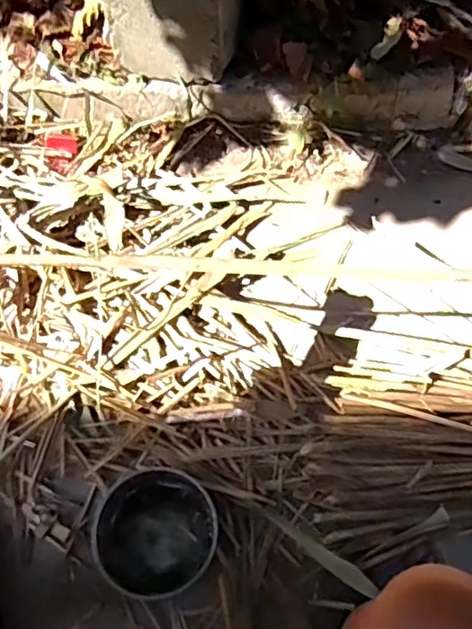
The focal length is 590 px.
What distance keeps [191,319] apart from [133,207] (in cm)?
24.9

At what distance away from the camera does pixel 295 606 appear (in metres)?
0.800

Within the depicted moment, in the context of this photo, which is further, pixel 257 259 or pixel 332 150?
pixel 332 150

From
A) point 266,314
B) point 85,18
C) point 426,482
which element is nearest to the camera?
point 426,482

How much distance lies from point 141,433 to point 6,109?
2.250 ft

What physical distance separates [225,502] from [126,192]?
1.826ft

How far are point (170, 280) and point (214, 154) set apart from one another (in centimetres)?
33.0

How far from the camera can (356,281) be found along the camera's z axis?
3.357 feet

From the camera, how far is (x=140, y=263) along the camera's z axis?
975 millimetres

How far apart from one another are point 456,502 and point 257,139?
741 millimetres

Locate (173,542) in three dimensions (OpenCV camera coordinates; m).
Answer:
(-0.088, 0.320, 0.832)

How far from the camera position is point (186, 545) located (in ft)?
2.720

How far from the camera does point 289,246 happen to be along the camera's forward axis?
106.6 cm

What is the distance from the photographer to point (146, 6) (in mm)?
997

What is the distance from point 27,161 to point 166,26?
34.3 cm

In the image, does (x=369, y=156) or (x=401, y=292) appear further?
(x=369, y=156)

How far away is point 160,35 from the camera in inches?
40.88

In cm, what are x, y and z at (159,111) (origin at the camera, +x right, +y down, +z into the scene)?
(-15.1, -40.1, 116.5)

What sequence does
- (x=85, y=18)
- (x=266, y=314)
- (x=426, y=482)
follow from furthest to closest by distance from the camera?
(x=85, y=18) > (x=266, y=314) > (x=426, y=482)

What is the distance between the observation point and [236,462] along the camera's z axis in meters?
0.869

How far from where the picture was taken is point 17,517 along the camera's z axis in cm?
85.4

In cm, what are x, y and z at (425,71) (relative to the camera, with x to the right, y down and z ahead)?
(34.3, -43.9, 106.2)

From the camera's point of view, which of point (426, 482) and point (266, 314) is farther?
point (266, 314)
